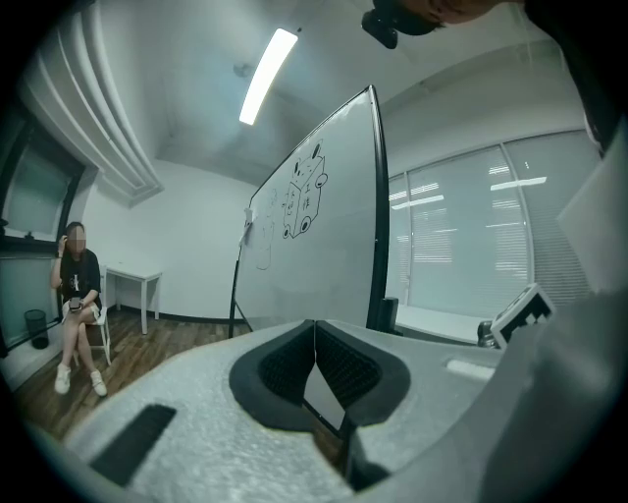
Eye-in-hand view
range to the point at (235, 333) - 2.02 metres.
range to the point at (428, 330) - 0.75 metres.
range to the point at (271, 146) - 2.75 metres.
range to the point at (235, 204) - 2.47 metres.
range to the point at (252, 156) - 2.68 metres.
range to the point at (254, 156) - 2.70 metres.
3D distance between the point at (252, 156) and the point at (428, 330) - 3.72 metres.
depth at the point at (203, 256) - 2.15 metres.
